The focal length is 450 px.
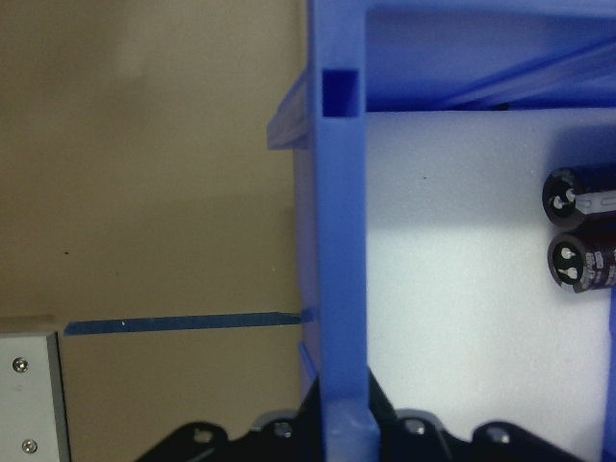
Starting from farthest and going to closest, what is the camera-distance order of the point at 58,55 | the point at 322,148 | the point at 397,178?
the point at 58,55
the point at 397,178
the point at 322,148

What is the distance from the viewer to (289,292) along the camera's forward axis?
0.326m

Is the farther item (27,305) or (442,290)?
(27,305)

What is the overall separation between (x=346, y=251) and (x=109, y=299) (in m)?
0.272

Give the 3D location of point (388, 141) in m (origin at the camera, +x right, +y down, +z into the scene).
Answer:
(0.036, -0.041, 0.208)

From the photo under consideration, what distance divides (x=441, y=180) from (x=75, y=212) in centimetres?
25.0

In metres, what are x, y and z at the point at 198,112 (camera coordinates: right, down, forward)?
(-0.079, -0.083, 0.311)

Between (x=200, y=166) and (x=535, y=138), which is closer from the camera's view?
(x=535, y=138)

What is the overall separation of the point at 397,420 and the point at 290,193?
22.1 cm

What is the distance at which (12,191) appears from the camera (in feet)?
1.020

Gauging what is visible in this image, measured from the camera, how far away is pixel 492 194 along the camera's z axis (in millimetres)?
218

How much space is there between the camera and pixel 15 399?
0.310m

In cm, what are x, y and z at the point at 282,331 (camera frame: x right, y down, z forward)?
(-2.2, 7.5, 32.8)

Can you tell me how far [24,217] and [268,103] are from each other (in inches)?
7.45

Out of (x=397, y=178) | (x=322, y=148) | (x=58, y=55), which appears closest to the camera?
(x=322, y=148)

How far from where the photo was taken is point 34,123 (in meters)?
0.308

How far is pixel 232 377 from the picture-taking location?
0.330m

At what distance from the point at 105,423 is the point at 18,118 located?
8.92 inches

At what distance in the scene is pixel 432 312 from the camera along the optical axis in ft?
0.726

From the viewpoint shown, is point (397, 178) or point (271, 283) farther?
point (271, 283)

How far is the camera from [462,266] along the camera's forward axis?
220 millimetres

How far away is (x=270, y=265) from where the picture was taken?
0.325 m

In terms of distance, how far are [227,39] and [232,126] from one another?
5.9 centimetres
